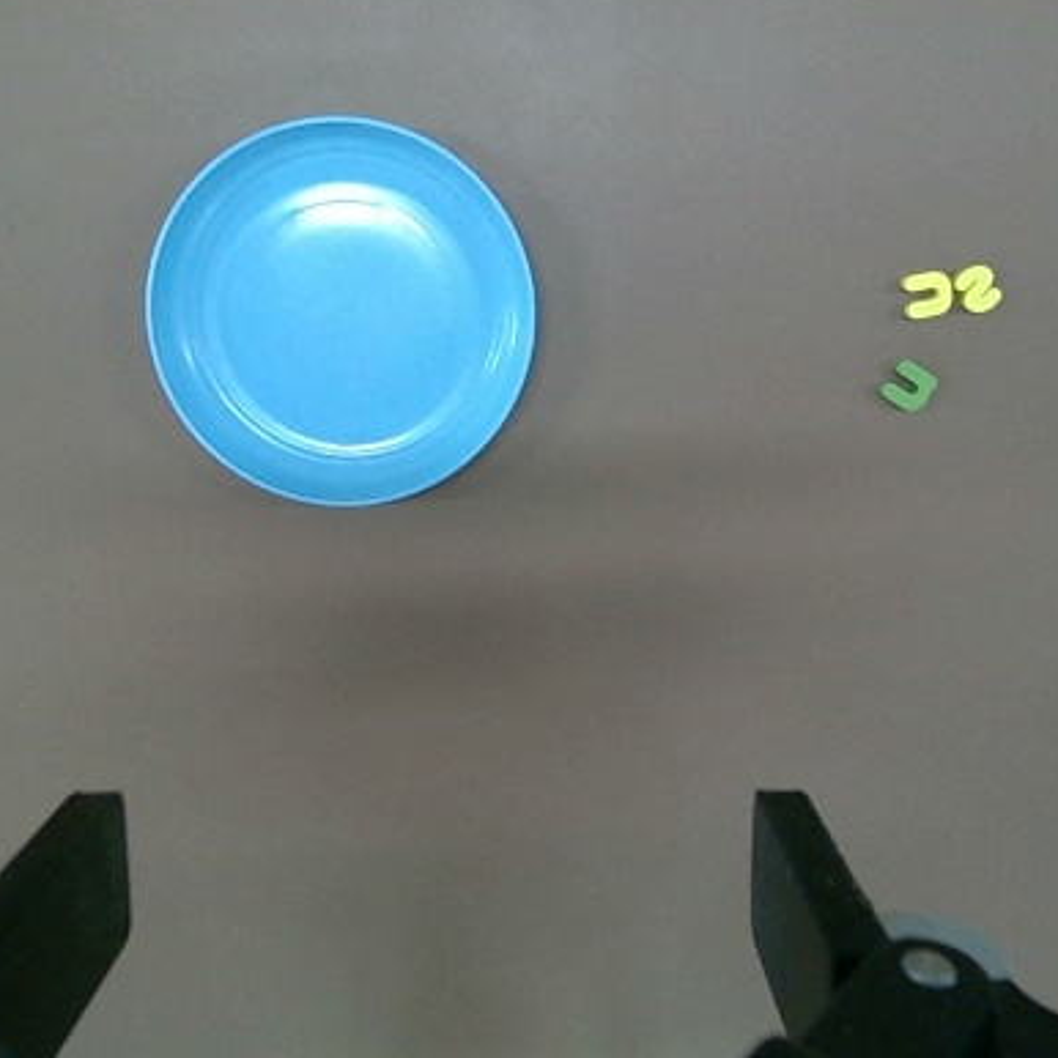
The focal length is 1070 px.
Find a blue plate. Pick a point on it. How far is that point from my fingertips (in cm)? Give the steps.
Where the fingertips would meet: at (443, 813), depth ~ 16.4 cm
Blue plate: at (341, 275), depth ~ 55.3 cm
Forward = object depth - fingertip depth = 55.3 - 16.4 = 38.9 cm
Right of the fingertips ~ -7.7 cm
Down from the fingertips ~ -13.3 cm
Total distance = sqrt(forward**2 + right**2 + down**2) = sqrt(38.9**2 + (-7.7)**2 + (-13.3)**2) = 41.8 cm
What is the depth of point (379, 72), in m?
0.543
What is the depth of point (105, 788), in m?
0.605
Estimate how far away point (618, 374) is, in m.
0.568
